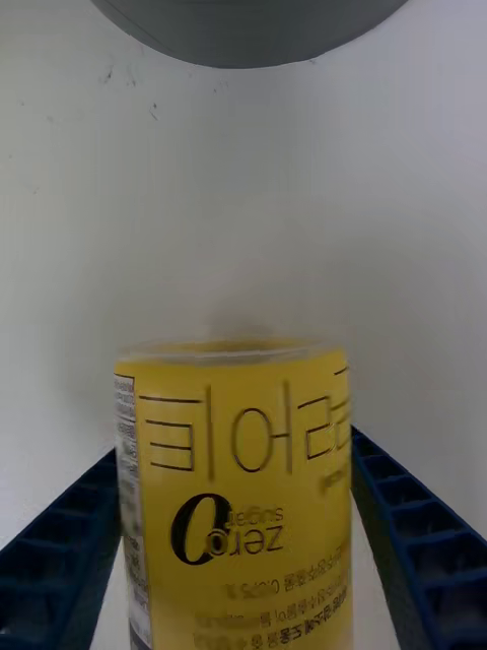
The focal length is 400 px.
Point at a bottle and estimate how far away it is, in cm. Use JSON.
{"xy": [235, 493], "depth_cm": 8.3}
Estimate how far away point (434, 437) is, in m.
0.138
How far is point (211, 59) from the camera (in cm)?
13.5
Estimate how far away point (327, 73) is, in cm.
13.5
